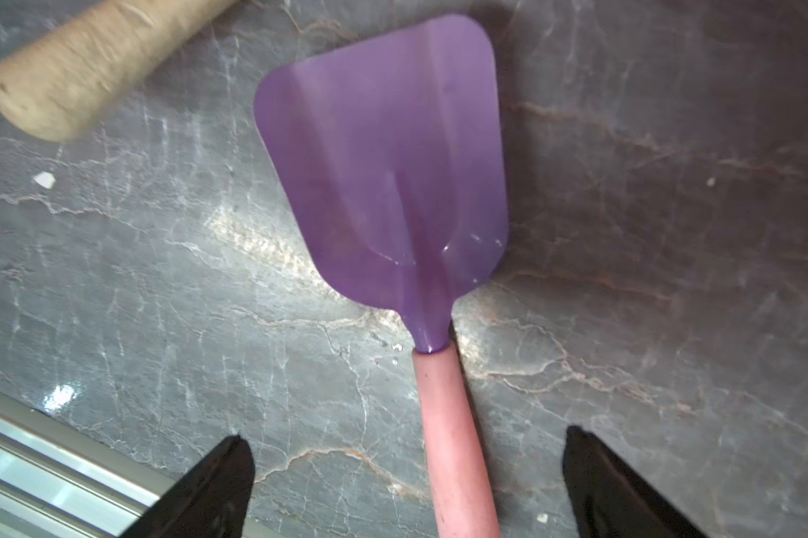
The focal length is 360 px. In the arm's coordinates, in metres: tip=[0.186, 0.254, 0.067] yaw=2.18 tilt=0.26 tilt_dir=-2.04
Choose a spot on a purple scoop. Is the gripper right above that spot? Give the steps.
Purple scoop: pixel (386, 168)
Spot straight below the gripper: (420, 365)
Gap right in the image ≈ -0.013 m
Gap up in the image ≈ 0.067 m
Image right, in the arm's axes = (cos(yaw), sin(yaw)) = (cos(2.18), sin(2.18)) = (-0.572, 0.820)
Image up, in the arm's axes = (-sin(yaw), cos(yaw)) = (-0.820, -0.572)
Move = gap right × image right + gap up × image up = -0.013 × (-0.572, 0.820) + 0.067 × (-0.820, -0.572) = (-0.048, -0.049) m
New position = tip + move = (0.186, 0.254) + (-0.048, -0.049) = (0.138, 0.205) m
Distance to move = √((-0.048)² + (-0.049)²) = 0.069 m
Lined up (within 0.02 m)? 0.069 ≥ 0.02, so no
